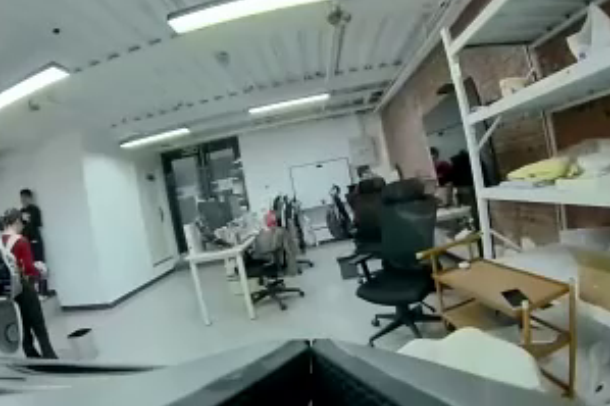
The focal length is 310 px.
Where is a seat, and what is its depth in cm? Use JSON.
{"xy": [400, 286], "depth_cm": 199.5}
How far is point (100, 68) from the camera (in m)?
2.648
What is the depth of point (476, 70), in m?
2.453
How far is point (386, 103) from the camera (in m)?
5.033
